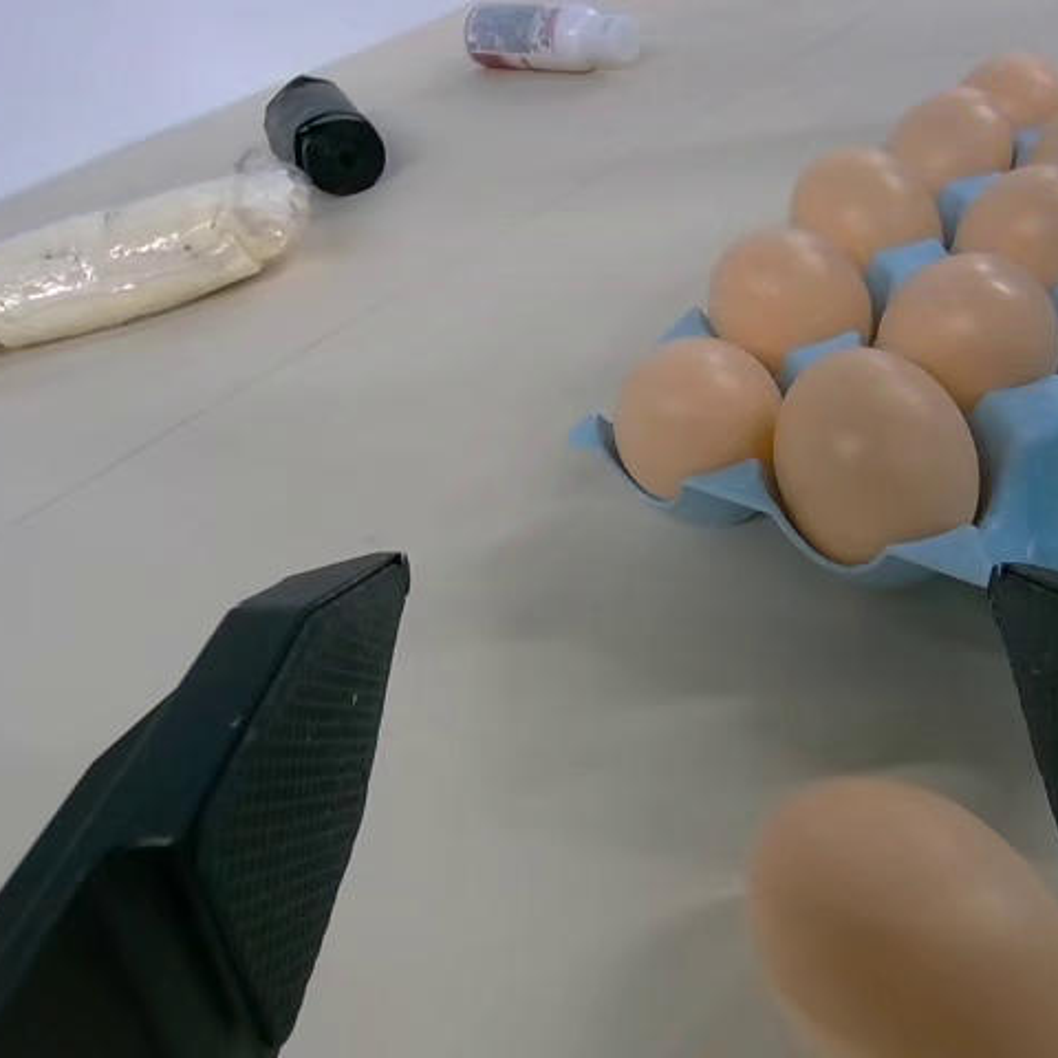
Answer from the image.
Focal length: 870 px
**Question:** Across, is the egg at 876,452 bigger than 7.3 cm? Write 1 for yes and 0 for no.
**Answer:** 0

**Question:** Report the depth value at the egg at 876,452.
**Answer:** Approximately 16.5 cm.

